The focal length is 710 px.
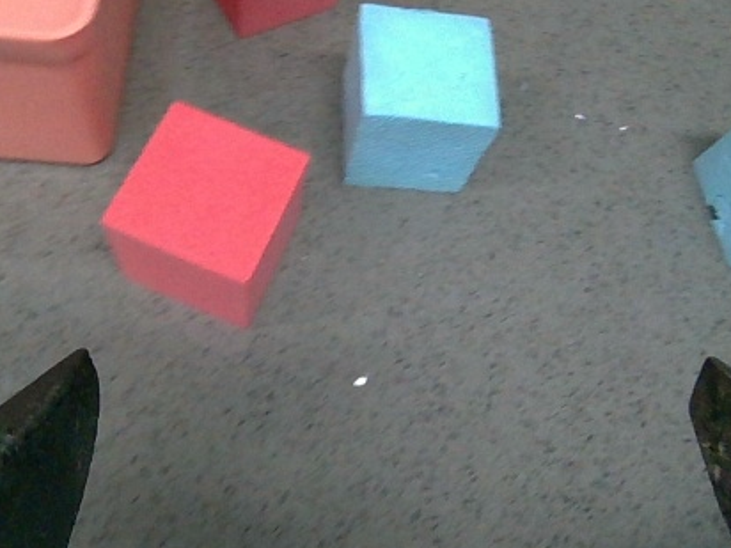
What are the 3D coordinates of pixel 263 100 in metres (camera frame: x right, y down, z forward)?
(-0.052, -0.088, 0.353)

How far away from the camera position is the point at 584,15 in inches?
16.48

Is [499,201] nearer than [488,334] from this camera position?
No

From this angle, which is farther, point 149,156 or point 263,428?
point 263,428

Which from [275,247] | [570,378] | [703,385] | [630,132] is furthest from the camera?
[630,132]

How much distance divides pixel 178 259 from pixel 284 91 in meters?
0.137

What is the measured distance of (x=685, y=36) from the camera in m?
0.426

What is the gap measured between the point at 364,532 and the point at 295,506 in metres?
0.029

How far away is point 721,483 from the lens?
9.9cm

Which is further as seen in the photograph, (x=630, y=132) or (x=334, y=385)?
(x=630, y=132)

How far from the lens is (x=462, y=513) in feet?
0.966

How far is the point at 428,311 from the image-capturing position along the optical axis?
32.7 centimetres

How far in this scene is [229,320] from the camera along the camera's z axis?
30.2cm

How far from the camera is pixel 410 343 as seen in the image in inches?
12.59

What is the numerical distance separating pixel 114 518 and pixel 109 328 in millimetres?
77

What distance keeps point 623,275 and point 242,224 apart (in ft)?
0.644

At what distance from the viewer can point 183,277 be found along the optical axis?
0.894ft

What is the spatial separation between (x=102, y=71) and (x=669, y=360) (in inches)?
11.15

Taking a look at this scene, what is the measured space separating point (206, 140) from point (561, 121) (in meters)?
0.203

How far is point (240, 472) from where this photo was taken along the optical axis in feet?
0.933

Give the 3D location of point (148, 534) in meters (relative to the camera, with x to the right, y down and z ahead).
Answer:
(-0.083, 0.100, 0.269)

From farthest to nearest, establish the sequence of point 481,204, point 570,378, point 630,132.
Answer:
point 630,132, point 481,204, point 570,378

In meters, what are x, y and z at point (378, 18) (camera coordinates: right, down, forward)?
(0.006, -0.113, 0.310)
